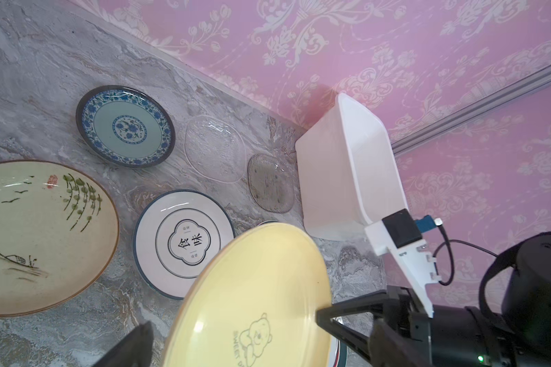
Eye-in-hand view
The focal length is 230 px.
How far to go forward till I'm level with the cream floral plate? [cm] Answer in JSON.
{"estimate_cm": 17.9}
